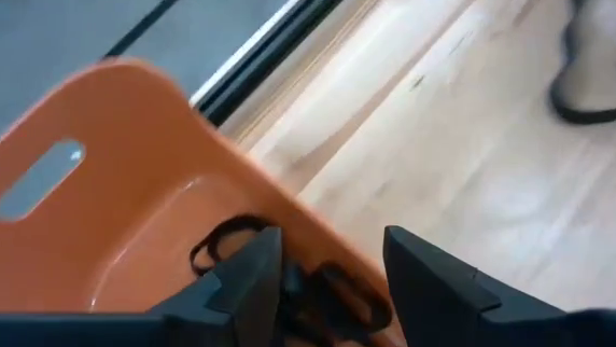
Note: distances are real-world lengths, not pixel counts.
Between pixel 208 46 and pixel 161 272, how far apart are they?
4.728ft

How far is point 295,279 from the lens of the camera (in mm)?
216

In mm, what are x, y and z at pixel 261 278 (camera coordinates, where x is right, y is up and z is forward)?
(-10, -22, 74)

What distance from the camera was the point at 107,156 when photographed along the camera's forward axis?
0.712 ft

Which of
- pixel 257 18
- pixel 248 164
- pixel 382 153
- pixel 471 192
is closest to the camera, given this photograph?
pixel 248 164

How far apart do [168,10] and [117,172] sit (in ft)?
5.54

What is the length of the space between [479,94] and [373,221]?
12.9cm

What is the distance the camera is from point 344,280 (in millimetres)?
213

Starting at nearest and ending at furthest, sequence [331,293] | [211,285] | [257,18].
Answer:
[211,285], [331,293], [257,18]

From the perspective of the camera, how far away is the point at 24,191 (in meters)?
0.20

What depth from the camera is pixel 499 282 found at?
0.07 m

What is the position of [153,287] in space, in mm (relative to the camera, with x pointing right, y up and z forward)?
(-115, -85, 256)

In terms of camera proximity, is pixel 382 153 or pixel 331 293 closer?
pixel 331 293

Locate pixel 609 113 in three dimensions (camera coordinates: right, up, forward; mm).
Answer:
(205, 41, 238)

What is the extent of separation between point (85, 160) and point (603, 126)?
0.34 meters

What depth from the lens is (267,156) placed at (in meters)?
0.28

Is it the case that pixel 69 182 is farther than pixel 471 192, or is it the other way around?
pixel 471 192

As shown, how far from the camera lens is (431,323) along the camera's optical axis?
75 millimetres

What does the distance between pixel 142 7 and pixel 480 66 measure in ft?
5.97

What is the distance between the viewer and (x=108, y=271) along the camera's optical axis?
0.26 meters

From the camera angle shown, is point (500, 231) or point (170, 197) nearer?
point (500, 231)

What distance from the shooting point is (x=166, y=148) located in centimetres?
23.8

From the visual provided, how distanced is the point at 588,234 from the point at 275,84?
252 mm
